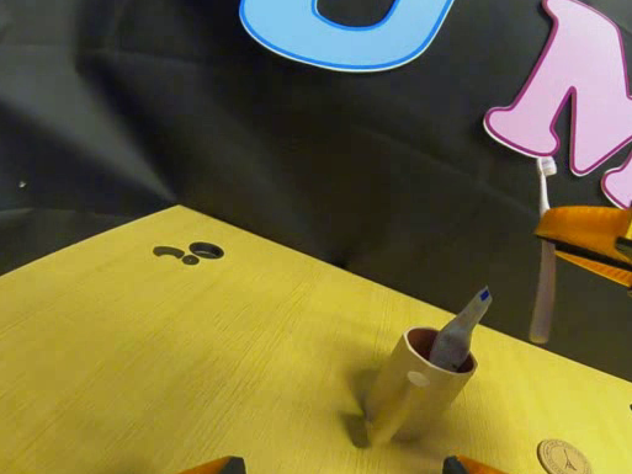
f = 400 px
what depth is the spot at (484,129) at
Answer:
approximately 0.492 m
I'd like the distance from the camera to the round brown coaster.
Answer:
approximately 0.302 m
Estimate the distance that separates the wooden table seen at (80,393) and the spot at (243,64).
Answer:
approximately 0.515 m
Depth of the spot at (251,429) from the viewer?
Answer:
approximately 0.267 m
Can you see the beige cup? Reply YES or NO.
Answer:
YES
